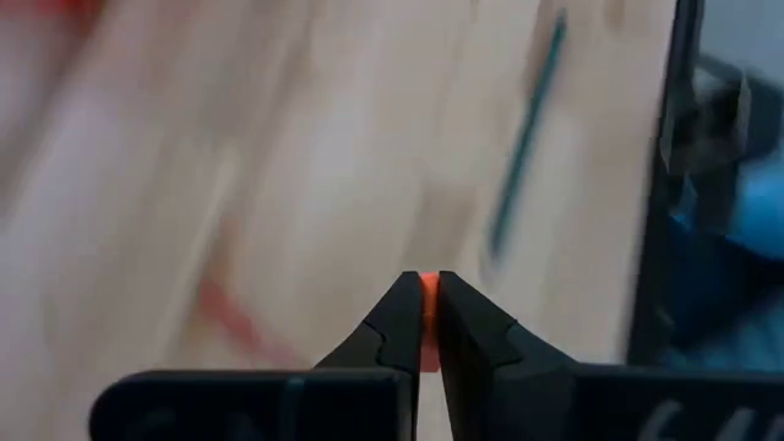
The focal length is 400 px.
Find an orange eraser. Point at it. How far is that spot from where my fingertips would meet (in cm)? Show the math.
Where the fingertips would meet: at (431, 293), depth ≈ 11.0 cm
Orange eraser: at (431, 363), depth ≈ 9.3 cm
Ahead = object depth - fingertip depth = 9.3 - 11.0 = -1.7 cm
Right of the fingertips ≈ -0.1 cm
Down from the fingertips ≈ 1.4 cm
Total distance = √(ahead² + right² + down²) = √((-1.7)² + (-0.1)² + 1.4²) = 2.2 cm
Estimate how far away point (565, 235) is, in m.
0.230
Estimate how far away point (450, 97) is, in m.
0.232
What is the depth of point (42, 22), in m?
0.198
